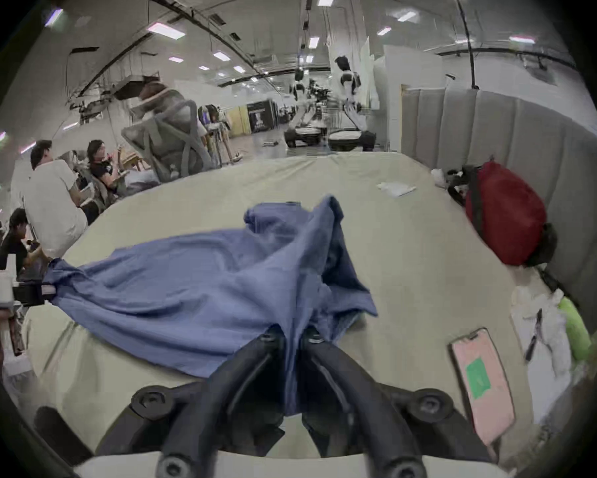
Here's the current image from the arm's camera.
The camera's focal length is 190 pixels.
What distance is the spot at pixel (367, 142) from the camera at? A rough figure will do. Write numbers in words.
two hundred thirty-eight centimetres
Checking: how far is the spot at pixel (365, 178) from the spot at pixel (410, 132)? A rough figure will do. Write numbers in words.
forty-five centimetres
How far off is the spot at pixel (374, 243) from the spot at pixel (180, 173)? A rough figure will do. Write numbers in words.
one hundred twenty-five centimetres
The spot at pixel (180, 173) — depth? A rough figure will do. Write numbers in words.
one hundred five centimetres
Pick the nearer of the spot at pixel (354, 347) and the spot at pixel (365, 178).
the spot at pixel (354, 347)
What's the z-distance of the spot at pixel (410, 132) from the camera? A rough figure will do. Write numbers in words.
seventy centimetres
